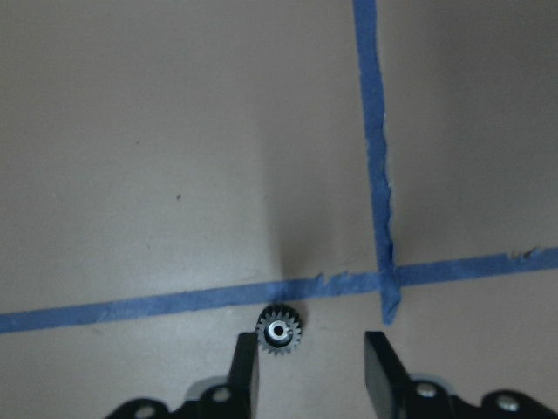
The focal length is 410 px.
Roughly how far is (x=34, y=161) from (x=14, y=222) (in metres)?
0.03

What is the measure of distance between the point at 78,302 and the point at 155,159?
82mm

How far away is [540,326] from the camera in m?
0.19

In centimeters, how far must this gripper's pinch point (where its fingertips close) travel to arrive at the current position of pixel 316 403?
5.6

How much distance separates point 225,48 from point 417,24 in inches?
3.35

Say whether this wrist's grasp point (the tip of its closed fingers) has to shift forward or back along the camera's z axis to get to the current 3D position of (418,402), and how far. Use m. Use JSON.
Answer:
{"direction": "back", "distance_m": 0.050}

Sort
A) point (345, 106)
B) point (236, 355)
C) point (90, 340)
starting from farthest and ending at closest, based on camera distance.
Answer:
point (90, 340) > point (345, 106) > point (236, 355)

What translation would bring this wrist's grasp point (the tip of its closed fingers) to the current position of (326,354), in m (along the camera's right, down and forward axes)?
(0.010, 0.013, 0.037)

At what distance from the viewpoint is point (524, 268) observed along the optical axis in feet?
0.61

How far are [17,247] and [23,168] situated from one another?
1.56 inches

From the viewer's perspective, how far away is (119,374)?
0.20 meters

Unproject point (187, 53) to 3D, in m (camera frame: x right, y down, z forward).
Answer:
(-0.043, -0.071, 0.184)

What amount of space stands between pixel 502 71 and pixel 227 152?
12.7cm

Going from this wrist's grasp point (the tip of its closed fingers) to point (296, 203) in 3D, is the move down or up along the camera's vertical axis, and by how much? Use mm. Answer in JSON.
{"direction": "up", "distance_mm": 60}

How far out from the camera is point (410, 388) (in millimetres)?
114

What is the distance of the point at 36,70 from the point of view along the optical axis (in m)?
0.19

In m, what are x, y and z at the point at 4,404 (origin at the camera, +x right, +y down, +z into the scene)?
(-0.145, 0.102, 0.210)

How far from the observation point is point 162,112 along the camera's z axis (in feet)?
0.62

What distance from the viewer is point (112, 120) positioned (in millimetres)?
189

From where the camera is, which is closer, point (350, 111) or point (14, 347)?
point (350, 111)

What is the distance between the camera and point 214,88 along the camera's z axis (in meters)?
0.18

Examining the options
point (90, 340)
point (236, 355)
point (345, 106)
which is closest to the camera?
point (236, 355)

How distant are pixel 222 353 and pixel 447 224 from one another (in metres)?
0.12

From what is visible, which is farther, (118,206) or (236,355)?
(118,206)

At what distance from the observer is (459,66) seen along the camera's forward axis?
0.18 meters

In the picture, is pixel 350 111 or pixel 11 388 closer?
pixel 350 111

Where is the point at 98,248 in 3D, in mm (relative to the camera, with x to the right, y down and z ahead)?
(-88, 19, 197)
